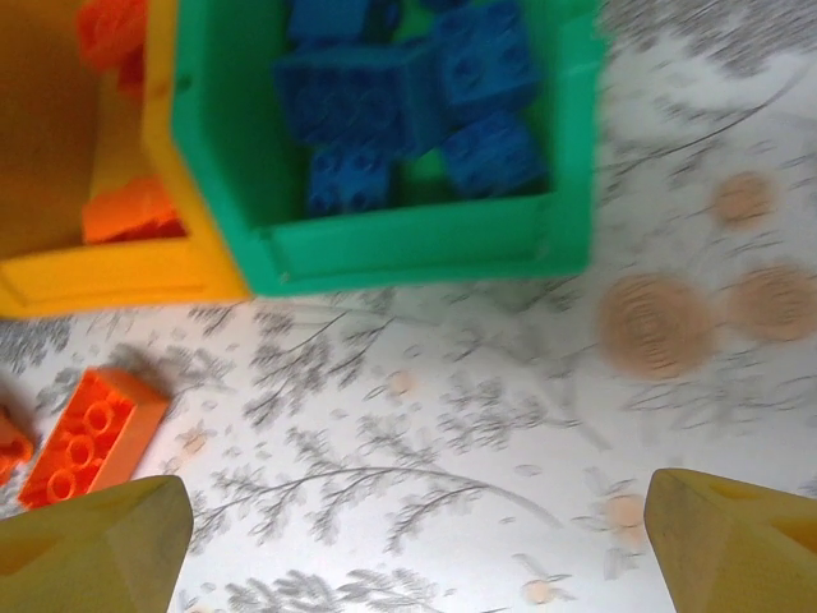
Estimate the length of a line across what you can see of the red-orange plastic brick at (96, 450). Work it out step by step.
Physical size: about 3.7 cm
Edges: (54, 427), (133, 470)
Apparent size = sqrt((133 - 54)^2 + (470 - 427)^2) = 90 px
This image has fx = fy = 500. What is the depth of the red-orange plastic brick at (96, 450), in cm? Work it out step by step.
Depth = focal length * physical size / apparent size = 500 * 3.7 / 90 = 20.6 cm
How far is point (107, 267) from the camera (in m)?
0.190
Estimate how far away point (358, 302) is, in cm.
20.9
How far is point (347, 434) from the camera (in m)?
0.201
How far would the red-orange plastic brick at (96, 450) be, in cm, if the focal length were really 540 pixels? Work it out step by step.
Depth = focal length * physical size / apparent size = 540 * 3.7 / 90 = 22.2 cm
